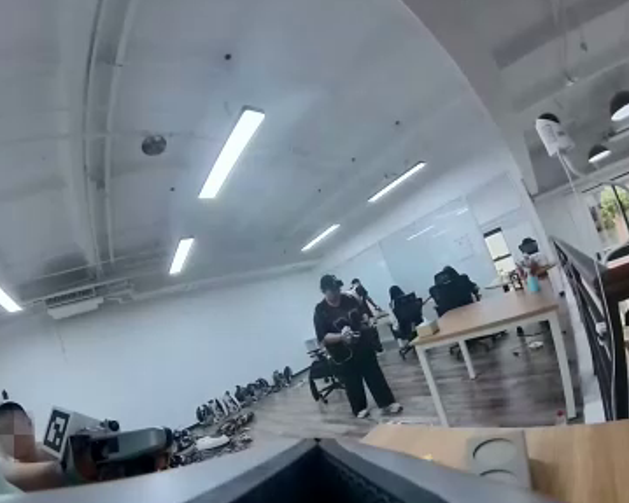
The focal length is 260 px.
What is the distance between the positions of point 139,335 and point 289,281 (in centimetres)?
373.6

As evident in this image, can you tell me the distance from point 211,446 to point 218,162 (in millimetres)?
3259

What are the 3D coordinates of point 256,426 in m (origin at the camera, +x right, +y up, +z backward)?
(-0.870, -2.492, -3.220)

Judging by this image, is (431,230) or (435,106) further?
(431,230)

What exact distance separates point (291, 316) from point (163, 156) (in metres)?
4.542

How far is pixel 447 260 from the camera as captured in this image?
15.967 ft

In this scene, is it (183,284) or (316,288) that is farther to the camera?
(316,288)

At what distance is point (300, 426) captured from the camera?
275.1 cm

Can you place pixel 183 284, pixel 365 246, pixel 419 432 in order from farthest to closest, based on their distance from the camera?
pixel 365 246, pixel 183 284, pixel 419 432

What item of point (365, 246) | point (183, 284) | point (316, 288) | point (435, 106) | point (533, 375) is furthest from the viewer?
point (316, 288)

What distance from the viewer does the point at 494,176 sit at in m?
4.376

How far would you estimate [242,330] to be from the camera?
5610mm

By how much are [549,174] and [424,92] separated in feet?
14.819

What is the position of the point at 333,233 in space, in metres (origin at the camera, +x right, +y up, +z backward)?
(0.454, 0.423, -6.338)

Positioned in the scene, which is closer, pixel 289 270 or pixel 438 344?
pixel 438 344

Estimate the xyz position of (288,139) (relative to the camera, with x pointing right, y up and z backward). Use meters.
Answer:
(-0.376, 1.630, -3.830)

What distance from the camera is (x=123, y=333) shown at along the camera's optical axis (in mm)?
4309

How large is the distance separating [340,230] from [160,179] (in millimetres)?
4057

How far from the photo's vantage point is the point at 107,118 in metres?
1.985

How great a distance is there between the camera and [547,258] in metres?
3.726

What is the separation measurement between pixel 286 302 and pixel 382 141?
13.768 ft

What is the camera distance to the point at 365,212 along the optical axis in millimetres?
6076

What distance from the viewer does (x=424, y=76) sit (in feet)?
11.106
